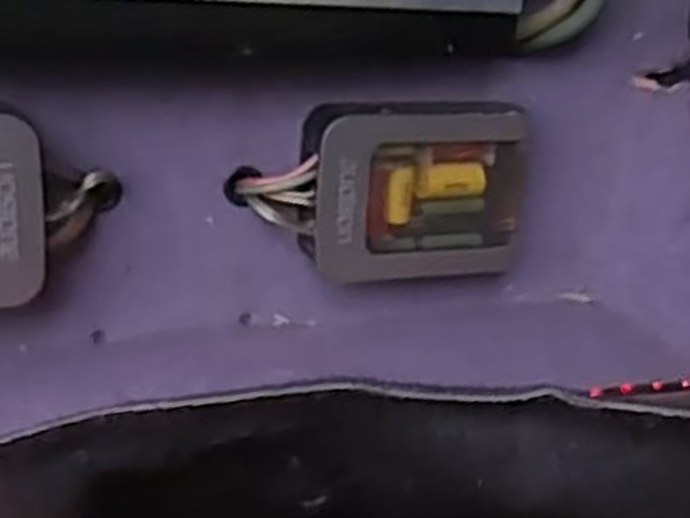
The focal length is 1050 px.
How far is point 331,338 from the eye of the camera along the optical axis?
0.565m

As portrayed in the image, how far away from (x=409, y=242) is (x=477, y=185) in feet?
0.161

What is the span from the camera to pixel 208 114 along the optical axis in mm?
536

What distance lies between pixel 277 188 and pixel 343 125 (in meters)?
0.052

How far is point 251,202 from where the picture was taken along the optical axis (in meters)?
0.551

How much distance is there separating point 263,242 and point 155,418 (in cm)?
30.0

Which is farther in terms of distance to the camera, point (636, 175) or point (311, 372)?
point (636, 175)

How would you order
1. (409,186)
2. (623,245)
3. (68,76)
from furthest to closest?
(623,245) → (409,186) → (68,76)

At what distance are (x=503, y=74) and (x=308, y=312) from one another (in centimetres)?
17.4

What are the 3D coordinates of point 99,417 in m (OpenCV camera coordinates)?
(-0.063, 0.041, 0.275)

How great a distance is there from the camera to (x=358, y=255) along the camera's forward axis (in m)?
0.553

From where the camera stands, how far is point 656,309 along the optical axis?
24.21 inches

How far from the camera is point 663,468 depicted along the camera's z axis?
11.44 inches

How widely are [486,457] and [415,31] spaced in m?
0.292

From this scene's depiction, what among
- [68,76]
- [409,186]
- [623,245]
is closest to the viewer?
[68,76]

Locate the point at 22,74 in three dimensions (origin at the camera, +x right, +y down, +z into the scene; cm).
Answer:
(-14.9, -8.6, 49.6)

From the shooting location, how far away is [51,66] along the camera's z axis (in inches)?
19.71

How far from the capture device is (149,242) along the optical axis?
54.3cm

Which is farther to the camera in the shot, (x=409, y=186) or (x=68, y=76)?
(x=409, y=186)

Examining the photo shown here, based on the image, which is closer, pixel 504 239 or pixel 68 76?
pixel 68 76

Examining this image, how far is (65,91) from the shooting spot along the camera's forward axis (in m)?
0.508

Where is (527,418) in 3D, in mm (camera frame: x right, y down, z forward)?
(51, 44, 288)

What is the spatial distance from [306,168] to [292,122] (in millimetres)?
25
